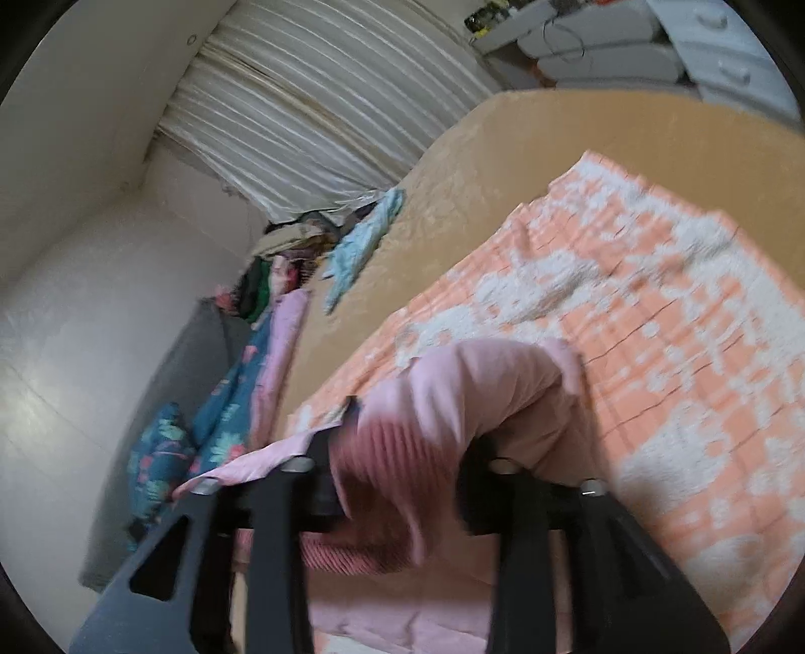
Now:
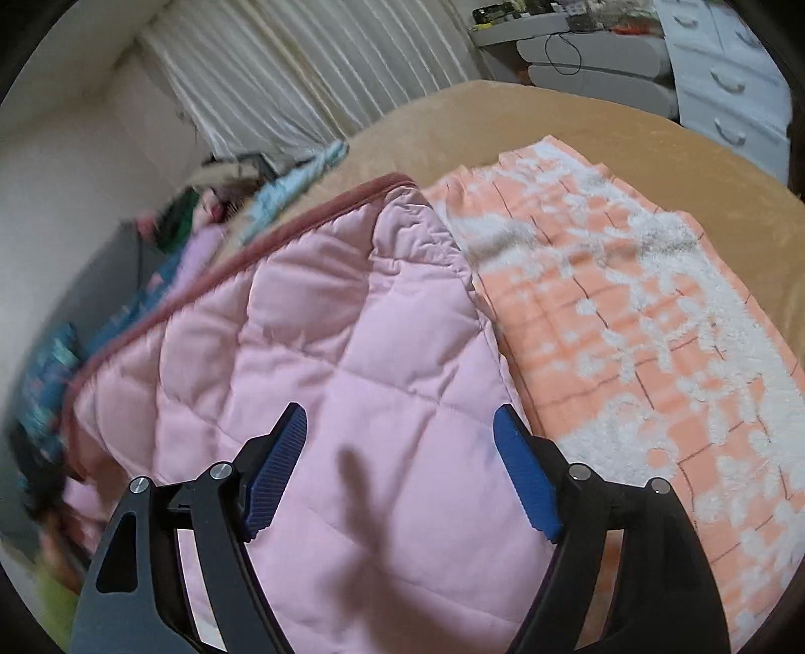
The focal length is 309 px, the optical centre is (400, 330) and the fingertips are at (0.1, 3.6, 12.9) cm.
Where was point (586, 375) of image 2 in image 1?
[656, 389]
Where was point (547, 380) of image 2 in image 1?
[626, 399]
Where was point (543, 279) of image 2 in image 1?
[612, 310]
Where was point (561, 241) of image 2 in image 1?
[621, 271]
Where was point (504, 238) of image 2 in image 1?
[574, 280]
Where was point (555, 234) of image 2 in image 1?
[614, 266]
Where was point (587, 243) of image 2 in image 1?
[642, 267]
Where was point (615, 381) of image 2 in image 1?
[678, 390]
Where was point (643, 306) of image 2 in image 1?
[696, 316]
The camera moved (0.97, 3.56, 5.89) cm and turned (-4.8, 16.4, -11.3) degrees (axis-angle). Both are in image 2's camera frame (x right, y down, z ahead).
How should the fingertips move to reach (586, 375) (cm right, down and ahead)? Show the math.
In image 1: (656, 389)
Lens distortion: too large to triangulate
Depth ≈ 18.5 cm
Right of the camera ≈ 13.0 cm
Down from the camera ≈ 3.2 cm
From the fingertips = (right, down, depth) - fingertips = (13.0, 3.2, 18.5) - (0.1, 3.6, 12.9) = (12.9, -0.4, 5.6) cm
Is that point where the fingertips would close? no
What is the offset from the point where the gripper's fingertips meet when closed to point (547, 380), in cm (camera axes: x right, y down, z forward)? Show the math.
In image 1: (626, 399)
Lens distortion: too large to triangulate
Depth ≈ 20.0 cm
Right of the camera ≈ 10.4 cm
Down from the camera ≈ 3.6 cm
From the fingertips = (right, down, depth) - fingertips = (10.4, 3.6, 20.0) - (0.1, 3.6, 12.9) = (10.3, 0.0, 7.1) cm
Is that point where the fingertips would close? no
